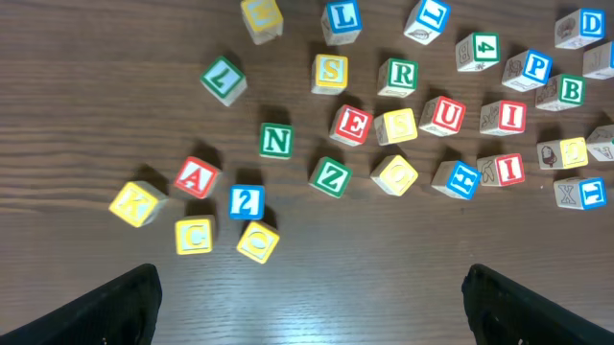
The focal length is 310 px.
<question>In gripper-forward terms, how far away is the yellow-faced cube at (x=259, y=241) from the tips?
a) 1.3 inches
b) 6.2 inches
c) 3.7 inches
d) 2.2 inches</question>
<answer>b)</answer>
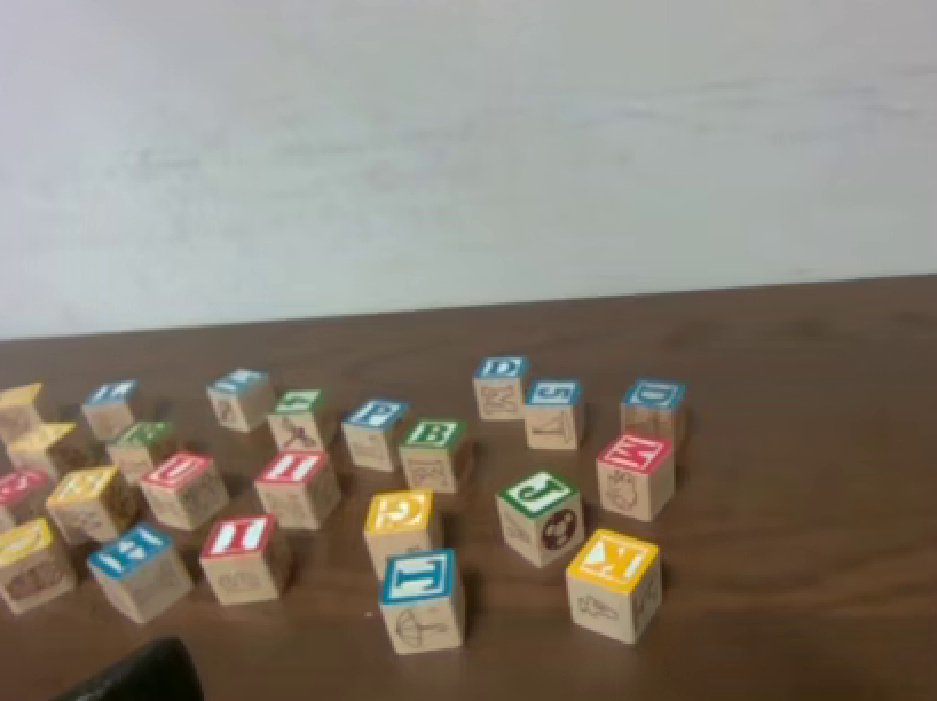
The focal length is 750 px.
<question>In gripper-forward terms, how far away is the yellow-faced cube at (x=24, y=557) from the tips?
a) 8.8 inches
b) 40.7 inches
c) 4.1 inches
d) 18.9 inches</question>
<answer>a)</answer>
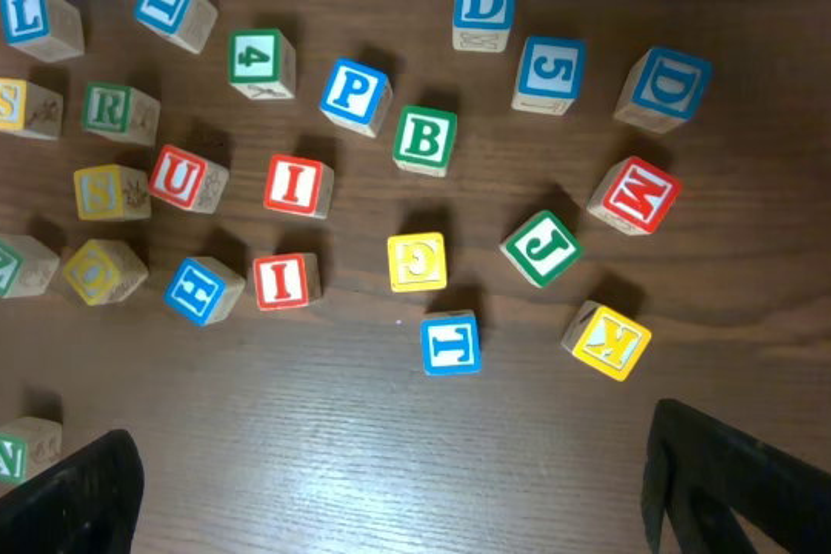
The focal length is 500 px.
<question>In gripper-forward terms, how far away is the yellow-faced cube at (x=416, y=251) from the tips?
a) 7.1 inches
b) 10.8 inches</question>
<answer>a)</answer>
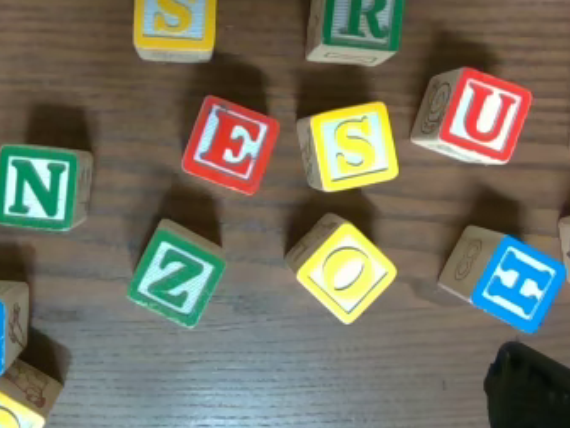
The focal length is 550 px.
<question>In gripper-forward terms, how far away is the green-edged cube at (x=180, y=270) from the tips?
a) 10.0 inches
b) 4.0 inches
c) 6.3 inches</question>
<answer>b)</answer>
